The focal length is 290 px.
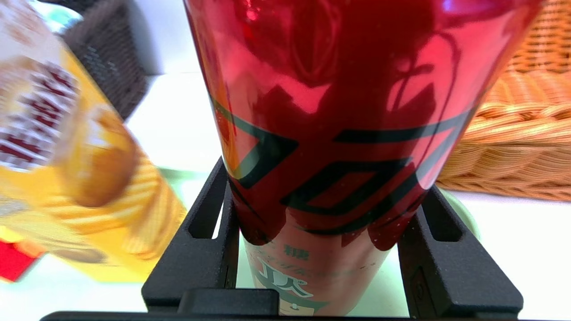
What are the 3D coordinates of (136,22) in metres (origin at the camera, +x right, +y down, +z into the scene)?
(-0.172, -0.161, 0.327)

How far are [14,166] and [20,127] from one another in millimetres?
14

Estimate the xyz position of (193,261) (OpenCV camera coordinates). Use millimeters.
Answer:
(-27, 28, 82)

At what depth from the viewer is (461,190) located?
18.6 cm

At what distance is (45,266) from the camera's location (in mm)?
202

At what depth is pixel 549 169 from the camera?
0.14 metres

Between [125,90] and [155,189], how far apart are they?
19.6 centimetres

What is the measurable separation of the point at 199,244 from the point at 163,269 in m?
0.01

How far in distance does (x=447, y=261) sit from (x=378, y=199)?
3.1cm

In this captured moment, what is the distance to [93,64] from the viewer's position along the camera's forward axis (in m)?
0.26

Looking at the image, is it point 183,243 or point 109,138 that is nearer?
point 183,243

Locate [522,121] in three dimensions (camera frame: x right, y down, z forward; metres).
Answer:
(0.086, -0.016, 0.105)

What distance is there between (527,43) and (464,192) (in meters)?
0.15

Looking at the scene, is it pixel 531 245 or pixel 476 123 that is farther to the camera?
pixel 531 245

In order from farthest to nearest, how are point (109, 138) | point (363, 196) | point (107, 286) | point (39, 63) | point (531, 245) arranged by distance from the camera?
point (107, 286)
point (531, 245)
point (109, 138)
point (39, 63)
point (363, 196)

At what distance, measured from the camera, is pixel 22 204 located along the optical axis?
11.1cm

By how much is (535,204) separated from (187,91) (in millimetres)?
335

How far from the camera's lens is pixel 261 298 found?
69mm

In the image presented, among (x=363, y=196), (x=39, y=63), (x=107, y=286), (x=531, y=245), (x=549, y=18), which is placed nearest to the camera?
(x=363, y=196)

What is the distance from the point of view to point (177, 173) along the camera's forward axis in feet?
0.78

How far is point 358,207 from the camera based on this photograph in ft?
0.23

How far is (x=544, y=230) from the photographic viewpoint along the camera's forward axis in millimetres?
166

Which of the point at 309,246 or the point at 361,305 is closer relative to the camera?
the point at 309,246
